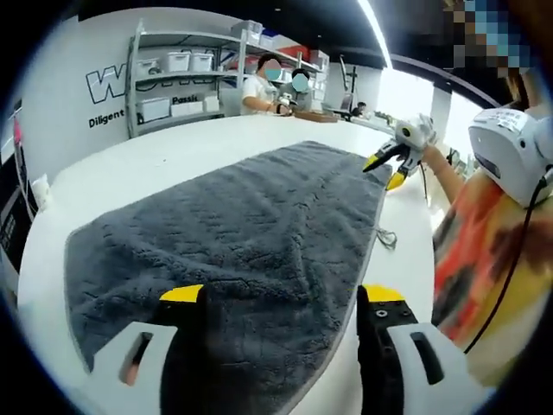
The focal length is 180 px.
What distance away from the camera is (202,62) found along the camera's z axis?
156.5 cm

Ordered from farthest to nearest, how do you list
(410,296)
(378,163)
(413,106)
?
1. (413,106)
2. (378,163)
3. (410,296)

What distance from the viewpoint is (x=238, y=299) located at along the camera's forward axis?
140 mm

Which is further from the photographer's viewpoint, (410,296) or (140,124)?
(140,124)

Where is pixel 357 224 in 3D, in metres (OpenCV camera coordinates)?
(0.110, 0.025, 0.244)

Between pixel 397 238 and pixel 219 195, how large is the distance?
0.282 meters

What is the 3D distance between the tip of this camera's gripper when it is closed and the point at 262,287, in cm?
3.9

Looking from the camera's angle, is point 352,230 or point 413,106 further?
point 413,106

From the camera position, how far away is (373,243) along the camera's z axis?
0.217m

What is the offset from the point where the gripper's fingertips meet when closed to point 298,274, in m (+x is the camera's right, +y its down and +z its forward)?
(0.020, 0.016, 0.045)

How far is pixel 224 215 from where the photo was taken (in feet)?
0.769

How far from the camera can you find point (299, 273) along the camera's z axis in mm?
170

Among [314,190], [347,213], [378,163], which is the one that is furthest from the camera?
[378,163]

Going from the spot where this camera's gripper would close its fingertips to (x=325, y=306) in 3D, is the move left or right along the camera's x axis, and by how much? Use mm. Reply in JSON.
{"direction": "right", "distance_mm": 42}

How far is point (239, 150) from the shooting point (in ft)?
1.568

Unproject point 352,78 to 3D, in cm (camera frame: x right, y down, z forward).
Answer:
(88.7, -156.1, 170.2)

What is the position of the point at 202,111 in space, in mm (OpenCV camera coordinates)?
(-1099, -1351, 2181)

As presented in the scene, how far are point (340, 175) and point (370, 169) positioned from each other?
0.253 ft

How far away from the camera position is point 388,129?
8.500ft

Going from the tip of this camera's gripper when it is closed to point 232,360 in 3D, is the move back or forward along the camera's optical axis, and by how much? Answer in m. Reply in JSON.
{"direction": "back", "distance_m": 0.030}

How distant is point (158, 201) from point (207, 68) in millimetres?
2352

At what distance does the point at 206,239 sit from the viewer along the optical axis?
0.196 m

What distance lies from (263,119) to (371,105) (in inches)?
203.18

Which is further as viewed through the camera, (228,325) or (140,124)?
(140,124)

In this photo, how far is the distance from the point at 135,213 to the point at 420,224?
0.481 metres

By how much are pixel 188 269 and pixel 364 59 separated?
622.6cm

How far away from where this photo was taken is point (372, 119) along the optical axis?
297.2cm
